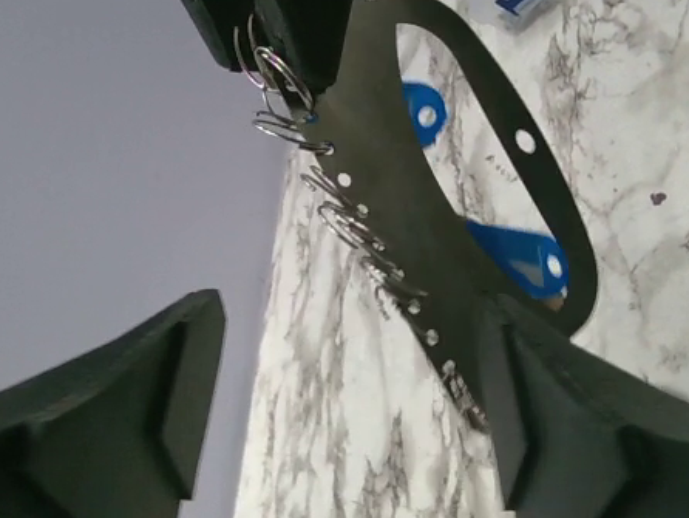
Figure out the depth difference between the surface at (57, 296) and the closer surface at (445, 350)
a. 1124 mm
b. 528 mm
c. 1640 mm
d. 770 mm
b
How far is the surface at (70, 57) away from the surface at (481, 214)?
a. 417 mm
b. 589 mm
b
What's the additional depth of the surface at (210, 480) compared with the surface at (481, 214)?
a. 144 mm
b. 546 mm
c. 74 mm
d. 281 mm
d
